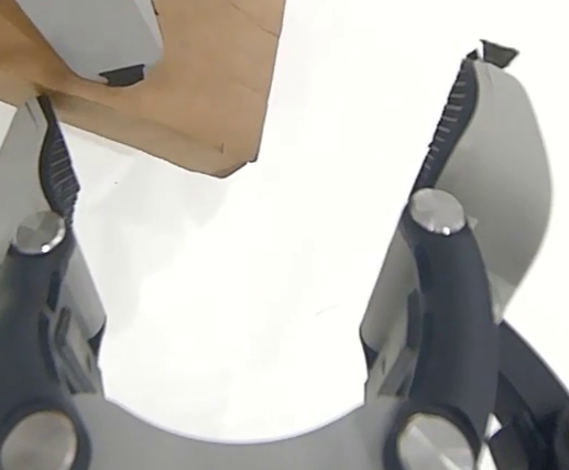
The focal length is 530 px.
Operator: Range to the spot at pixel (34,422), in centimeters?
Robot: 6.7 cm
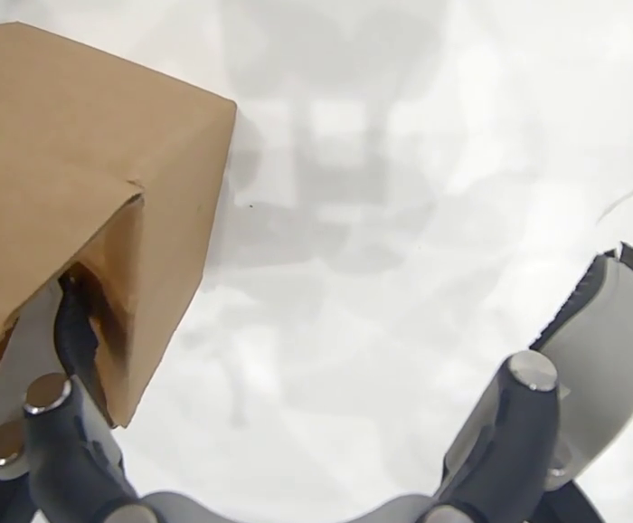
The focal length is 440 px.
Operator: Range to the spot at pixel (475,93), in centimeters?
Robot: 14.3 cm
